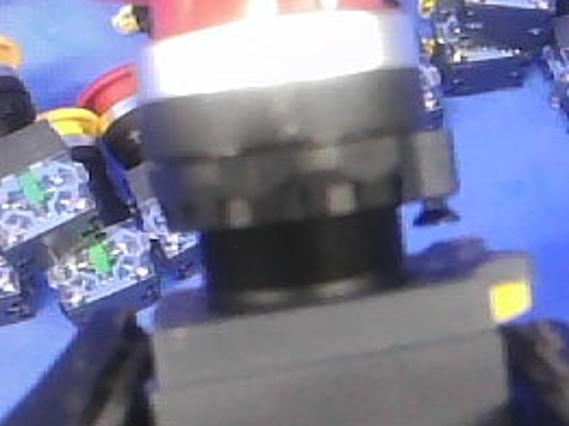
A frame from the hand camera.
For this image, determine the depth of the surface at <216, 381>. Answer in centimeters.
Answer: About 10.2 cm.
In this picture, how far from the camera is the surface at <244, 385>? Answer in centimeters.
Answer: I'd say 10.1 cm.
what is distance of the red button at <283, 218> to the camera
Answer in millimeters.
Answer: I'd estimate 103 mm.
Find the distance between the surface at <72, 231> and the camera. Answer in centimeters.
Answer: 36.5 cm.
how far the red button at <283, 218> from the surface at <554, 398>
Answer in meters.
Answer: They're about 0.031 m apart.
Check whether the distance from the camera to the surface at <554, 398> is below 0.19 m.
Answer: yes
